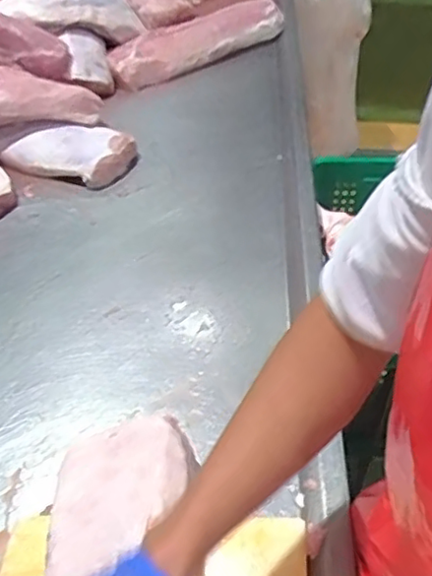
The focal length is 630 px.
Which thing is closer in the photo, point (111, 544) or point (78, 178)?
point (111, 544)

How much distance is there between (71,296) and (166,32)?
0.902 meters

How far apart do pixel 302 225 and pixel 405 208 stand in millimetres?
638

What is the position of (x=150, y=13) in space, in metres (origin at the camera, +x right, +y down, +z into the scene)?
(-0.159, -0.667, 1.700)

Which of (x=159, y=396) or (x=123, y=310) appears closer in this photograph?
(x=159, y=396)

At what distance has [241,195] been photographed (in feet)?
3.741

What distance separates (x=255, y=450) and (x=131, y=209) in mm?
731

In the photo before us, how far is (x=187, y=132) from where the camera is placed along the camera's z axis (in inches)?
50.83

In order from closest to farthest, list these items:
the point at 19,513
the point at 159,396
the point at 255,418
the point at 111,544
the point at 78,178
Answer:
the point at 255,418 < the point at 111,544 < the point at 19,513 < the point at 159,396 < the point at 78,178

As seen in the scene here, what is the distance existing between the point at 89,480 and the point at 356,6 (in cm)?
211.7

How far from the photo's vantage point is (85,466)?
609mm

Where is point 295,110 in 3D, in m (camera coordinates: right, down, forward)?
(0.163, -0.346, 1.326)

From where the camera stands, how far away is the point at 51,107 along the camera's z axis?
1.215 metres

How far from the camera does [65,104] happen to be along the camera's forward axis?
4.021 ft

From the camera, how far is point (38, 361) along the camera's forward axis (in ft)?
2.777

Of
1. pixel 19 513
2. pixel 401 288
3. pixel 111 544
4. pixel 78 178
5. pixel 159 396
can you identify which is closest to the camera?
pixel 401 288

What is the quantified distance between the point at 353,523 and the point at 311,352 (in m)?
0.234

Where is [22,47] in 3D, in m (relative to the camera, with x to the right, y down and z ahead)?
(-0.380, -0.462, 1.355)

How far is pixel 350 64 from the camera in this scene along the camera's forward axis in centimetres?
243.0

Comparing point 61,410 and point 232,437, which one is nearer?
point 232,437

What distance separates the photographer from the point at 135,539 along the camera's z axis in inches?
21.08

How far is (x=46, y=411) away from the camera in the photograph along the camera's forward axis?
77.6 centimetres

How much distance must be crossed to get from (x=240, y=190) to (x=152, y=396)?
50.3 centimetres
